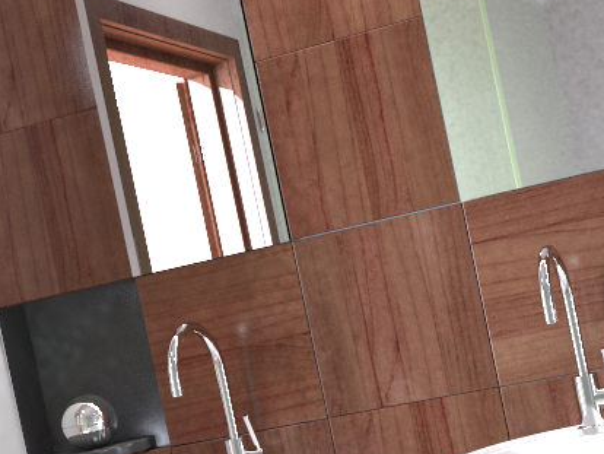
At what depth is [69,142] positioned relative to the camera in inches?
96.6

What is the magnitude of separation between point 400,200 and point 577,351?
1.32 feet

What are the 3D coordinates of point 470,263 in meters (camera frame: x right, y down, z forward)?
(0.28, 0.06, 2.17)

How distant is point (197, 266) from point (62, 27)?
0.51m

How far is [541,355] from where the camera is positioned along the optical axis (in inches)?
83.6

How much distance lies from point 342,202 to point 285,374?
0.32 m

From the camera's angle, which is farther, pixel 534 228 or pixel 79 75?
pixel 79 75

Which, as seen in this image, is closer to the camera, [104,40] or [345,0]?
[345,0]

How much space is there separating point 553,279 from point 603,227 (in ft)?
0.39

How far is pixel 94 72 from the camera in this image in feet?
7.97

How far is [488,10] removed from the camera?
2.15 metres

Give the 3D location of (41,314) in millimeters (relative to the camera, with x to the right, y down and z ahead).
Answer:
(-514, 176, 2616)

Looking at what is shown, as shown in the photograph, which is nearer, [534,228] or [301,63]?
[534,228]

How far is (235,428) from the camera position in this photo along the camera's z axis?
227cm

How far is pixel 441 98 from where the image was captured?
7.16ft

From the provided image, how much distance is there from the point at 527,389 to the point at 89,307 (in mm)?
913

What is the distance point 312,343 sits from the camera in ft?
7.48

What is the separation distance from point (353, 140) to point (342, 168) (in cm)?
5

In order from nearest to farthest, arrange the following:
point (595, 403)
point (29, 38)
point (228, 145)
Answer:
point (595, 403), point (228, 145), point (29, 38)

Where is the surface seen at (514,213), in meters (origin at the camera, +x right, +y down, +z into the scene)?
(0.35, -0.02, 2.14)

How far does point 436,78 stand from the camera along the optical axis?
2185 mm

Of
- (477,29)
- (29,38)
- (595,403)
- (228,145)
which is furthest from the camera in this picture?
(29,38)

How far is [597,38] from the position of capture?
2.08m
